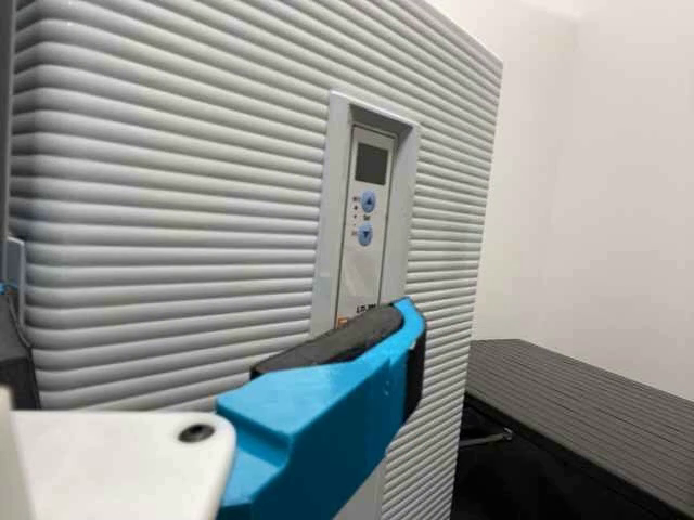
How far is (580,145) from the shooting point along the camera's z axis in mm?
845

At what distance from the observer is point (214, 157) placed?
0.202m

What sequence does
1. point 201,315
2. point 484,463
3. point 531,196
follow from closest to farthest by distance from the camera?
point 201,315
point 484,463
point 531,196

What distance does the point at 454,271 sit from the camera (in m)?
0.362

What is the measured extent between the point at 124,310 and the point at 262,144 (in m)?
0.091

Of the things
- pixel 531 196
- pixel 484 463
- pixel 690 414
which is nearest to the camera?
pixel 690 414

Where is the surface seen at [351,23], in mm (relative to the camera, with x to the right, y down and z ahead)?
(4, -118, 248)

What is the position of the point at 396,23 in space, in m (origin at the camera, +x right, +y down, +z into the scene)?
(0.029, -0.130, 0.273)

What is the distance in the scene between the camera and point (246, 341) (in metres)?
0.226

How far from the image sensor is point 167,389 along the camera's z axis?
0.656ft

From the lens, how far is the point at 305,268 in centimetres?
24.7

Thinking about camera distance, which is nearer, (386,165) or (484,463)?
(386,165)

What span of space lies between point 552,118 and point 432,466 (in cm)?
66.2

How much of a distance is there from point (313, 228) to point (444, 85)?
14.2 centimetres

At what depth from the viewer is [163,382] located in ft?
0.650

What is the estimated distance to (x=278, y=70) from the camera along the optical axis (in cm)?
21.9

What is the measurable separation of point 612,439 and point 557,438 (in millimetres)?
49

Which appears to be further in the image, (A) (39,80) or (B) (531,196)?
(B) (531,196)

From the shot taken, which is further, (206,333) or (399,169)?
(399,169)

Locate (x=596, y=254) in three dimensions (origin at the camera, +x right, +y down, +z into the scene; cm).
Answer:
(42.1, -0.4, 81.6)

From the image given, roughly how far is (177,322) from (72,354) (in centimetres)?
3.9

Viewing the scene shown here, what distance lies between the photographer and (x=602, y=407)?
1.551 feet
